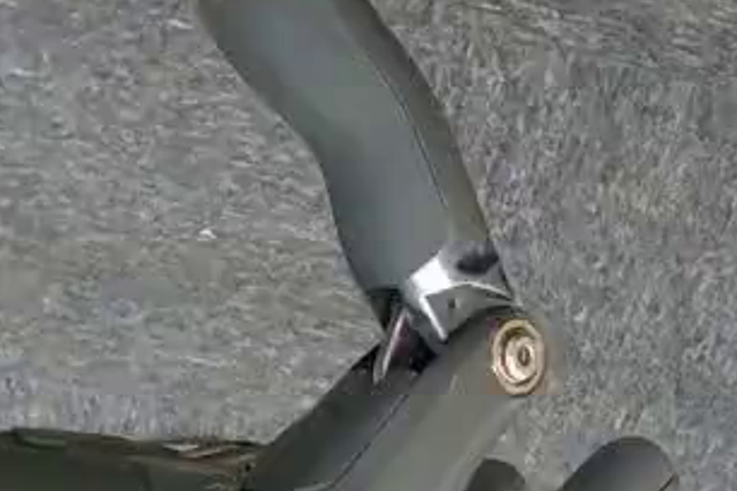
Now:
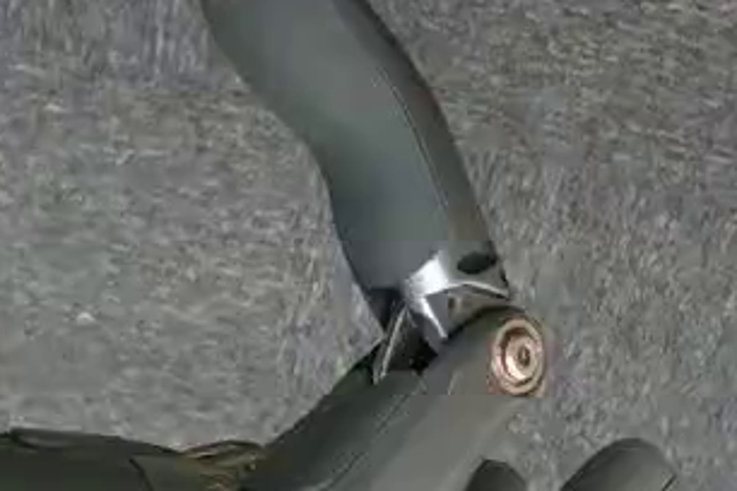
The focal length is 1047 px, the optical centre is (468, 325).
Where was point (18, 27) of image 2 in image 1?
out of view
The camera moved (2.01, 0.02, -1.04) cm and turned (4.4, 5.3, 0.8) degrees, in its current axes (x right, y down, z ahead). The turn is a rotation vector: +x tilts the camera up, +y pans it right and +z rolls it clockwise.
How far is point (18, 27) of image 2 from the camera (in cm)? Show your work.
In image 1: out of view, so can't triangulate
Depth by eye ≈ 78.1 cm
